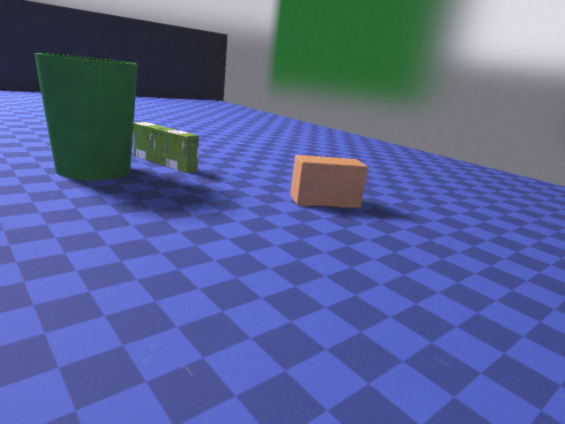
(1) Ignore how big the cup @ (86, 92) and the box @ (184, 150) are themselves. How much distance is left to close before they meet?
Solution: 1.3 inches
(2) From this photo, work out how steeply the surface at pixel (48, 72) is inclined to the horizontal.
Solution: 86 deg
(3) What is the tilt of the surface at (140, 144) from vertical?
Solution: 0 deg
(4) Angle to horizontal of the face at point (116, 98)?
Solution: 86 deg
